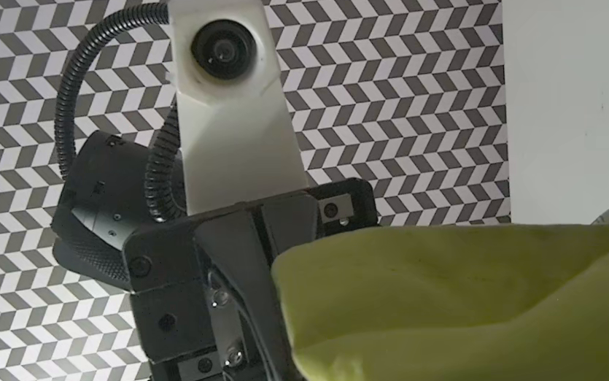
What's the depth of the spot at 185,300 in this frame? Answer: 203mm, roughly.
What is the Euclidean distance between the spot at 432,59 and the spot at 595,38? Answer: approx 255mm
Guess how far the spot at 537,79 is from the lens. Answer: The spot at 537,79 sits about 525mm away.
Is the spot at 595,38 in front of the spot at 146,336, as seen from the camera? (yes/no) Answer: no
Seen from the camera, which is farther off, the spot at 432,59 or the spot at 527,39? Answer: The spot at 432,59 is deeper.
